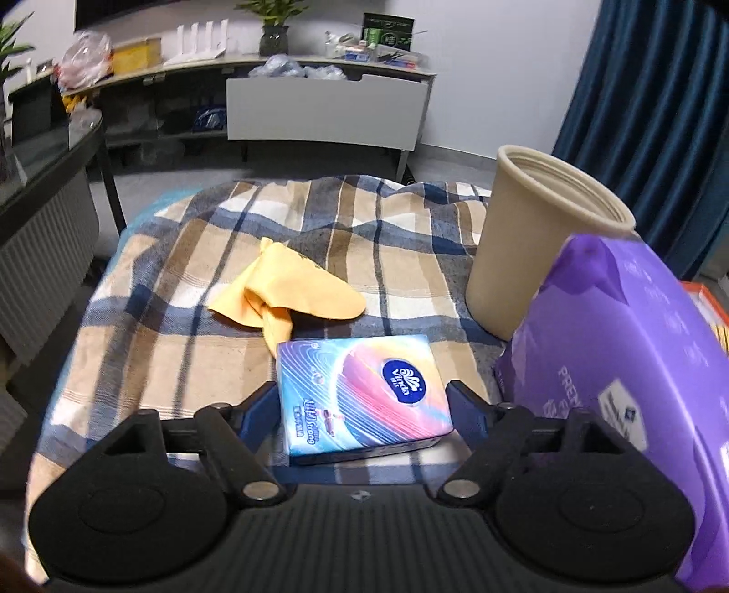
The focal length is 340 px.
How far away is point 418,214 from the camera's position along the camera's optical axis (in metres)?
0.285

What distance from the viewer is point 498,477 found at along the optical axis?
0.206 ft

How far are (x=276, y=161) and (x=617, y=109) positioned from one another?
1.441 m

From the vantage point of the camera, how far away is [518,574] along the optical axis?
1.37 inches

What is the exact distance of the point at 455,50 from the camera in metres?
1.098

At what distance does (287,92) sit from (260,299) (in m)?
0.928

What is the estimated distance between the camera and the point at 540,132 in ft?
4.479

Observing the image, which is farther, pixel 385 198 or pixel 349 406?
pixel 385 198

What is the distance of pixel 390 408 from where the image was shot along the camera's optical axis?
0.130 m

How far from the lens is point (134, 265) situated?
187 mm

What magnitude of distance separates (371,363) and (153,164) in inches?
58.48

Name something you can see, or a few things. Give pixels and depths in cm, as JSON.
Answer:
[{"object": "flat blue-and-pink tissue pack", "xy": [361, 396], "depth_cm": 13.1}, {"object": "beige cylindrical bin", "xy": [542, 241], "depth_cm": 15.3}, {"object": "crumpled yellow cloth", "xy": [287, 292], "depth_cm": 19.3}, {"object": "plaid blanket", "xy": [182, 283], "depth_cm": 19.8}]

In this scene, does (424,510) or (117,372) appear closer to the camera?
(424,510)

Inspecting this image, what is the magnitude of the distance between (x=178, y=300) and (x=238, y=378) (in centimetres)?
7.0

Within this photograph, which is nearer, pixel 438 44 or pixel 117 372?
pixel 117 372

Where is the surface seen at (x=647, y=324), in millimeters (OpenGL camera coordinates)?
(104, -6, -89)

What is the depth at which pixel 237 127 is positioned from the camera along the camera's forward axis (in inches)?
35.79

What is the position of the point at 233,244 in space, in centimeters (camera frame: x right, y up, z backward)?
(-9.0, 4.5, -22.3)
